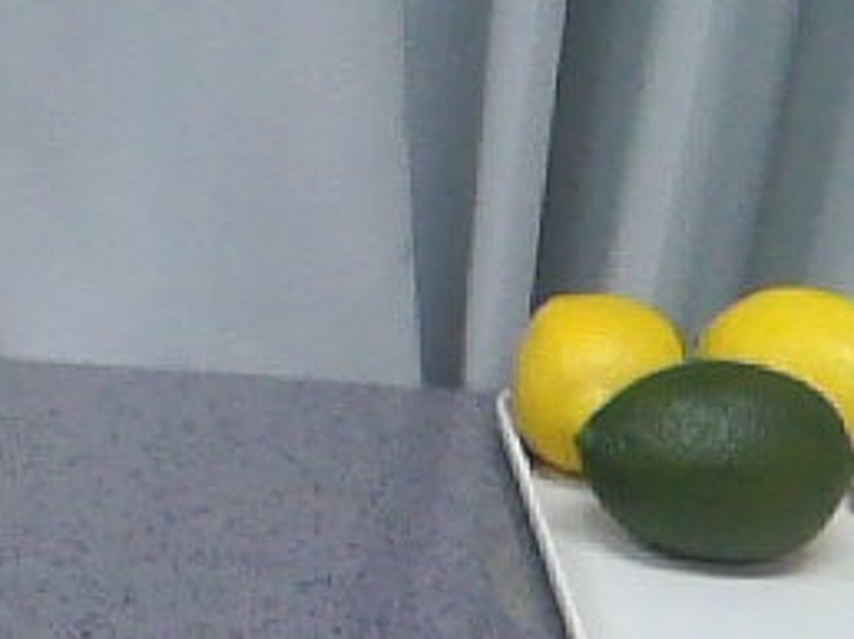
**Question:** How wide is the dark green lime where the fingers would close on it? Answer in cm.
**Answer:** 8.3

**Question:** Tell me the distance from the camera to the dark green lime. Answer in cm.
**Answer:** 50.9

